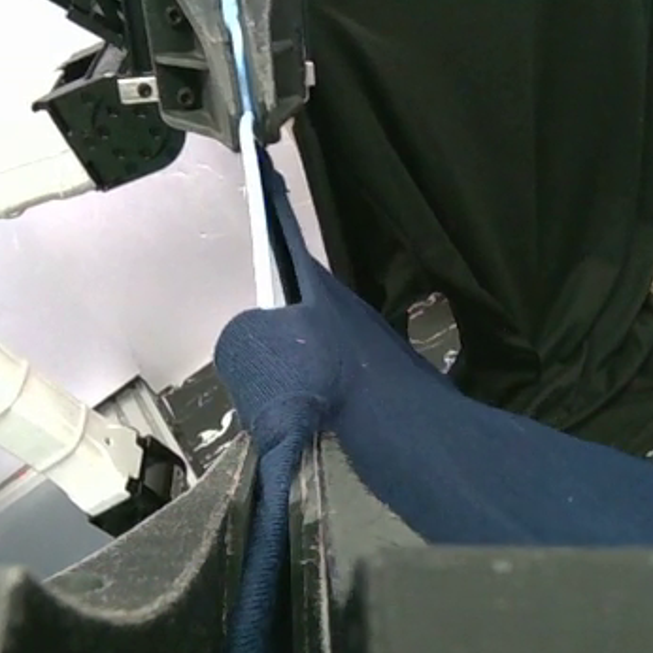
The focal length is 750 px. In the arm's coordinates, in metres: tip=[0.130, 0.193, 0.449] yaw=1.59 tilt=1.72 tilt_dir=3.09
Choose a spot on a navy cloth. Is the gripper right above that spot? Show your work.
Navy cloth: at (302, 351)
Going straight down, the gripper lands at: (282, 441)
Gap right in the image ≈ 0.008 m
Gap up in the image ≈ 0.015 m
Image right, in the arm's axes = (cos(yaw), sin(yaw)) = (cos(1.59), sin(1.59)) = (-0.019, 1.000)
Image up, in the arm's axes = (-sin(yaw), cos(yaw)) = (-1.000, -0.019)
Move = gap right · image right + gap up · image up = 0.008 · (-0.019, 1.000) + 0.015 · (-1.000, -0.019) = (-0.015, 0.008) m
Target = tip + move = (0.130, 0.193) + (-0.015, 0.008) = (0.115, 0.201) m
Distance to move = √((-0.015)² + 0.008²) = 0.017 m
Lined up (within 0.02 m)? 0.017 < 0.02, so yes
